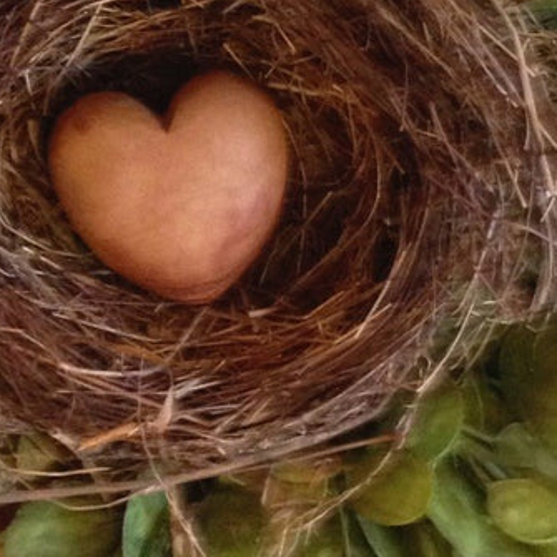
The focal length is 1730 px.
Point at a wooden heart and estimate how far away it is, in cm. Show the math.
Location: (173, 183)
Edge pixels: (54, 183), (285, 182)
Apparent size = sqrt((285 - 54)^2 + (183 - 182)^2) = 231 px
Real size ≈ 4.0 cm
Depth = focal length * real size / apparent size = 1730 * 4.0 / 231 = 30.0 cm
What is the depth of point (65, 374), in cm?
28.8
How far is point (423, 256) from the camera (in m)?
0.284
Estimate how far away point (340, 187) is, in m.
0.317
